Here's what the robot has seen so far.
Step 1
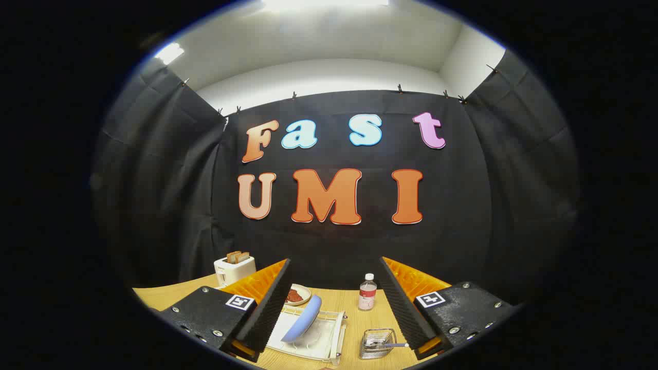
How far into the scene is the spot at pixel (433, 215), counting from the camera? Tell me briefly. Looks like 28.2 inches.
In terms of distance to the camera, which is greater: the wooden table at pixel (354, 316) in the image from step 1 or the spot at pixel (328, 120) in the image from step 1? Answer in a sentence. That would be the spot at pixel (328, 120) in the image from step 1.
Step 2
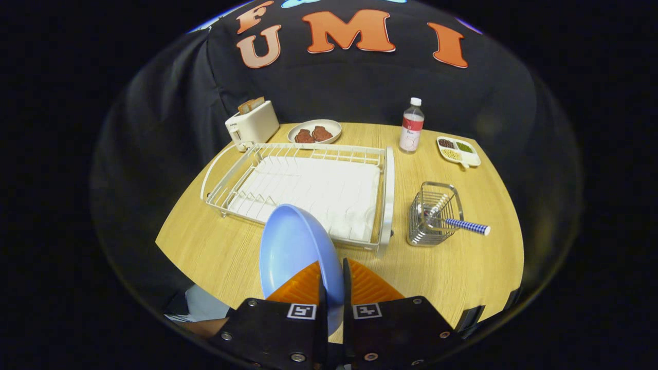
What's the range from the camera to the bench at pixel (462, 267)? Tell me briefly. Looks like 9.0 inches.
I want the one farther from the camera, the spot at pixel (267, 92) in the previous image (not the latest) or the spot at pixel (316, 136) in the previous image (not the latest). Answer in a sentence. The more distant is the spot at pixel (267, 92) in the previous image (not the latest).
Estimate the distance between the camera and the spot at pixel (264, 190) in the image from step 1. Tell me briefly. 34.8 inches, roughly.
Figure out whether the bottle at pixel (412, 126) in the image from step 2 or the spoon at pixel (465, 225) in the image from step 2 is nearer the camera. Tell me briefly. Pretty sure it's the spoon.
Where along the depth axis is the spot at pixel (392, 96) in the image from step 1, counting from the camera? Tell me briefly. I'd say 34.0 inches.
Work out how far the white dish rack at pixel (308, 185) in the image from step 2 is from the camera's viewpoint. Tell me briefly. Depth: 16.6 inches.
